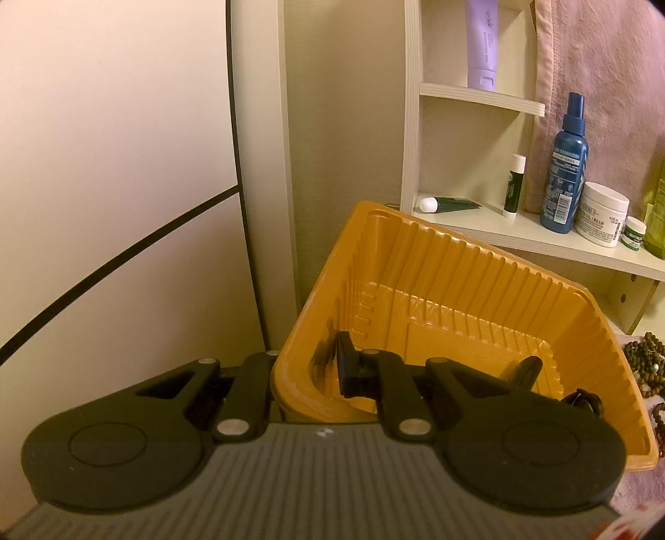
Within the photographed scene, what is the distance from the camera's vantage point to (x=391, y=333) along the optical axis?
232 mm

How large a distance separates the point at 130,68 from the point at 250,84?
0.159 m

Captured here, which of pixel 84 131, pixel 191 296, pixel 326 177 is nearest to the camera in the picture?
pixel 84 131

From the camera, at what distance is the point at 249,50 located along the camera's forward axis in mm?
298

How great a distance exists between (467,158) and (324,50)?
0.697 feet

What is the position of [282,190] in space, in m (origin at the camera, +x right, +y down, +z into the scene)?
(-0.059, -0.096, 0.391)

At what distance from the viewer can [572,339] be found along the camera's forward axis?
9.01 inches

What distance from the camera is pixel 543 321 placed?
0.253 m

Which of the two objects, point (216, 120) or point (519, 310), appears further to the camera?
point (216, 120)

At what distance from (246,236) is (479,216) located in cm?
31.4

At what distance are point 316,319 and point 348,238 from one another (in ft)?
0.269

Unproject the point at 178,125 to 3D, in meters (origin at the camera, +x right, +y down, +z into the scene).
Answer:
(-0.154, -0.144, 0.272)

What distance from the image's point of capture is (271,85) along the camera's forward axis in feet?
1.046

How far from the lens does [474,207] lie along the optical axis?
31.6 centimetres

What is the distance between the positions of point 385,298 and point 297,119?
0.249 metres

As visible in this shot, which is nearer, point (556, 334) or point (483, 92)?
point (483, 92)

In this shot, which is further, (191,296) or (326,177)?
(326,177)

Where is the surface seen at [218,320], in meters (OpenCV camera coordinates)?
(-0.149, 0.077, 0.401)

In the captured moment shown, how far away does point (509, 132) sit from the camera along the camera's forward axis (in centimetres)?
28.9

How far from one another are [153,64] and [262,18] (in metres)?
0.145

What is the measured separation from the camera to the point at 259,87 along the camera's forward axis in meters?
0.323

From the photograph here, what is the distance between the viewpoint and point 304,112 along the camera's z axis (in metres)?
0.355

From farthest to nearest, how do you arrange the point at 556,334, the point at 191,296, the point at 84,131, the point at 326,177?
the point at 326,177, the point at 191,296, the point at 556,334, the point at 84,131
